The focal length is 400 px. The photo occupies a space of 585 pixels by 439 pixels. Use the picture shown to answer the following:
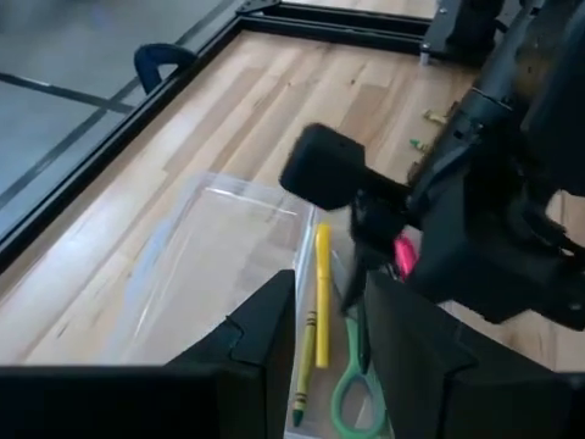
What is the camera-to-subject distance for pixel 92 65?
8.571ft

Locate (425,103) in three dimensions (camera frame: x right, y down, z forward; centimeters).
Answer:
(18.3, -16.0, 53.9)

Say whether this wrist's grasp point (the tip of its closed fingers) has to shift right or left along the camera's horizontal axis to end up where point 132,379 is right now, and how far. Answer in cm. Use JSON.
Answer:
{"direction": "left", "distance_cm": 2.6}

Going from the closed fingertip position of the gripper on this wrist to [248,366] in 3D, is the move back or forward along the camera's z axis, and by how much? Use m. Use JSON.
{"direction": "back", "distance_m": 0.051}

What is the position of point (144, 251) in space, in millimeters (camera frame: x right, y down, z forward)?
(-159, 35, 426)

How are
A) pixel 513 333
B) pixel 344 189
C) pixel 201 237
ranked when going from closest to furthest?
pixel 344 189 → pixel 513 333 → pixel 201 237

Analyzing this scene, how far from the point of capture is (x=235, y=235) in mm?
428

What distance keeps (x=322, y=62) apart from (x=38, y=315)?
511 mm

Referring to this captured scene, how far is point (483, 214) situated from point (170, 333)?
293 mm

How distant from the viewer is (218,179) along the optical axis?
482 mm

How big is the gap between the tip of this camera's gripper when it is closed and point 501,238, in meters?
0.108

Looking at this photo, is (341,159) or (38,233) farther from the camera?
(38,233)

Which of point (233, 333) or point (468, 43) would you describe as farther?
point (468, 43)

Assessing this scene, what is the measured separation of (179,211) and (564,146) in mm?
399

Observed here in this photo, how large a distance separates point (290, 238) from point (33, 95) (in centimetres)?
269.3

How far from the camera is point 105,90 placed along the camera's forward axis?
94.67 inches

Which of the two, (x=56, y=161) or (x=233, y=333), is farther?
(x=56, y=161)

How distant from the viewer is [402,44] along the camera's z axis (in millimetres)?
613

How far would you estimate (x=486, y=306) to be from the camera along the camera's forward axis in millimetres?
178

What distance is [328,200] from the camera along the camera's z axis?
233mm

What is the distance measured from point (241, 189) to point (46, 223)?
23.0cm

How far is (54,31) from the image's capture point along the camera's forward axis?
298.9 centimetres

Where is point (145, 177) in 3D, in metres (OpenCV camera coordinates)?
(-0.184, -0.053, 0.498)

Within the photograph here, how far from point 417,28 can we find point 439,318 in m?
0.666

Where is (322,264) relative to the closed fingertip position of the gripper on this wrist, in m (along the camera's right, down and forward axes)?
(0.016, 0.022, 0.261)

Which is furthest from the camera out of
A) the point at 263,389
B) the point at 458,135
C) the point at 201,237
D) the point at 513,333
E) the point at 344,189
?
the point at 201,237

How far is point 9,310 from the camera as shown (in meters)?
0.397
